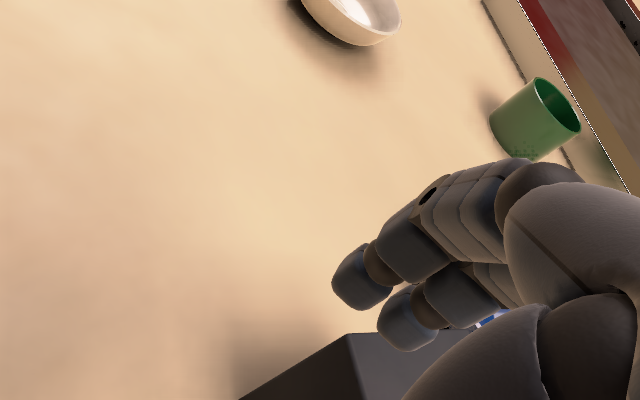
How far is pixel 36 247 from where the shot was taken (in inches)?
9.55

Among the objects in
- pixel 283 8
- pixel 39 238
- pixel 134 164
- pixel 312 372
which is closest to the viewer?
pixel 312 372

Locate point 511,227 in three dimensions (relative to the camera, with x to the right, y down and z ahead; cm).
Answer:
(3.2, 0.5, 10.0)

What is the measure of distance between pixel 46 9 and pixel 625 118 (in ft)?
2.596

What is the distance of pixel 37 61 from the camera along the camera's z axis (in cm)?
29.2

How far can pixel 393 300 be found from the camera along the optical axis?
0.597ft

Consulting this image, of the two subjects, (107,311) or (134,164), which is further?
(134,164)

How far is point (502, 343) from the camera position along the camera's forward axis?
7.2 cm

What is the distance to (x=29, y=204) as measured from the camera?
0.822 ft

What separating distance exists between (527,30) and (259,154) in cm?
48.1

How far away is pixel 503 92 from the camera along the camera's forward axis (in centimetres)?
64.3

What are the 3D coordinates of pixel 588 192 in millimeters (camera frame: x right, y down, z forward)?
(42, -1, 94)

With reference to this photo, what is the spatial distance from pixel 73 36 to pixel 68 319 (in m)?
0.158

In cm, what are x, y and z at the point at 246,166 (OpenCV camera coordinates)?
(-4.2, -1.9, 34.2)

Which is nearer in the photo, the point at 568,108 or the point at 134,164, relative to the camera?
the point at 134,164

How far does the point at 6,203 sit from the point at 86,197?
34 millimetres

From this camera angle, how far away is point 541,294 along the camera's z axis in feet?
0.284

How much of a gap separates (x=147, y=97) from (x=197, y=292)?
0.377 feet

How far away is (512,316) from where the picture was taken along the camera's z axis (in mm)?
75

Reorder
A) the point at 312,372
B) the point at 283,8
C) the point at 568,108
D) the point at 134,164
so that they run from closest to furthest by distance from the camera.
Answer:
the point at 312,372
the point at 134,164
the point at 283,8
the point at 568,108

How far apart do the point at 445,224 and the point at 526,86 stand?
46.2 cm

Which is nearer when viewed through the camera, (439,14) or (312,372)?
(312,372)

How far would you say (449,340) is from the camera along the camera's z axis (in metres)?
0.240
